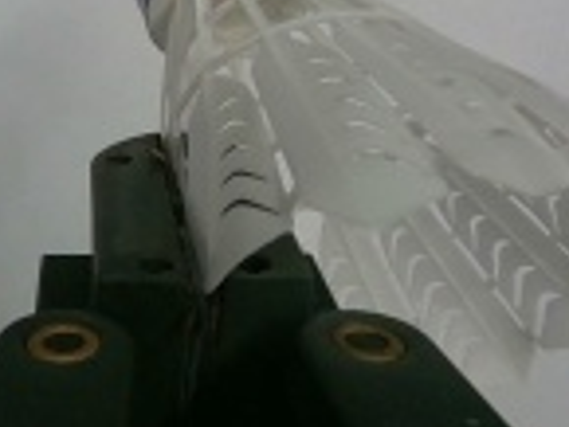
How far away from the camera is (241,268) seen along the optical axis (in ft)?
0.284

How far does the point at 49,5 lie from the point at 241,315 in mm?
212

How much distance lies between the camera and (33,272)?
23.6cm

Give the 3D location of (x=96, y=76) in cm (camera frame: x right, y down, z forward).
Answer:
(-5.9, -4.3, 26.3)

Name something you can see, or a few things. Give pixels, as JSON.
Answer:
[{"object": "white shuttlecock", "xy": [351, 131]}]

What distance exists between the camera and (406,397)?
2.81 inches

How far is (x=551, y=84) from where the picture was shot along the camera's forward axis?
0.308 meters

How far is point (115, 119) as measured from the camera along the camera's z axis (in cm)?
25.9

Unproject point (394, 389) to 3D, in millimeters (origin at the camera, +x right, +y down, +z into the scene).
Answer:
(8, 14, 72)

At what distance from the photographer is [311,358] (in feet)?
0.247

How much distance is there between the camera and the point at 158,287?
0.263ft

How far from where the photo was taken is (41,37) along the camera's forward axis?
0.262 metres
